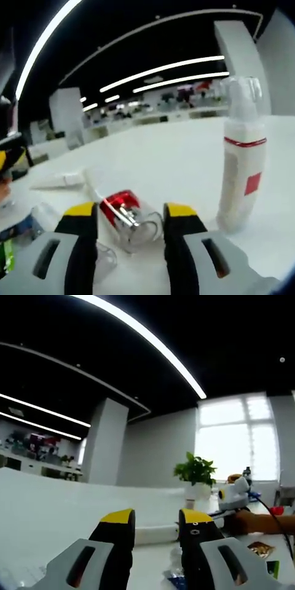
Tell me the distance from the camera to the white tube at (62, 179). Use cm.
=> From the lens, the white tube at (62, 179) is about 21.2 cm away.
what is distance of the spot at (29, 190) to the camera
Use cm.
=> The distance between the lens and the spot at (29, 190) is 21.2 cm.
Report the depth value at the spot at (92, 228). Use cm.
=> The camera is separated from the spot at (92, 228) by 6.6 cm.
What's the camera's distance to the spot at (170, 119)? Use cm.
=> The range from the camera to the spot at (170, 119) is 230.2 cm.
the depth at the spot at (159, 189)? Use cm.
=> The spot at (159, 189) sits 18.0 cm from the camera.
